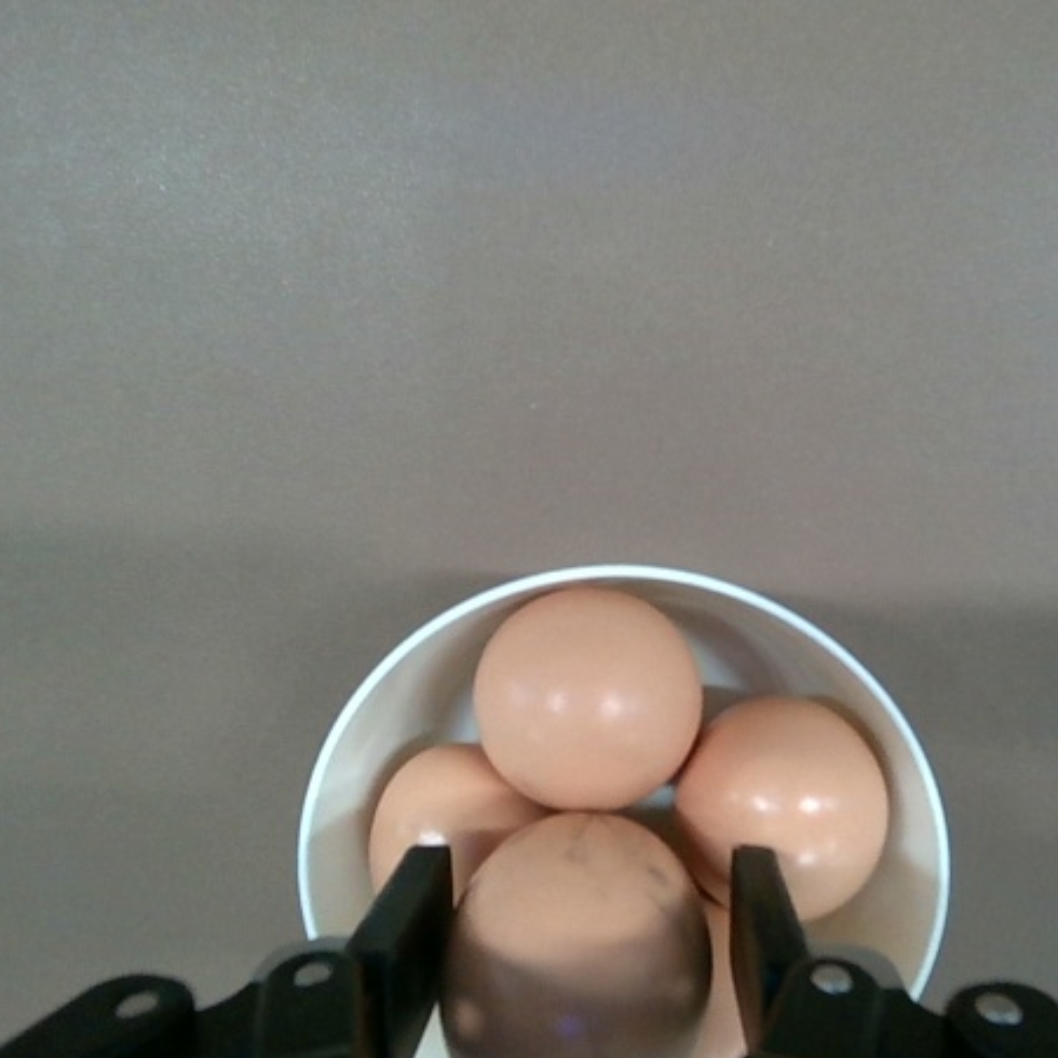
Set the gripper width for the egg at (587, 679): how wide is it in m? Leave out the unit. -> 0.039
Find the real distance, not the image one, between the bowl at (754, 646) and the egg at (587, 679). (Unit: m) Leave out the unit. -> 0.053
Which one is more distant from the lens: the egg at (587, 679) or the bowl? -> bowl
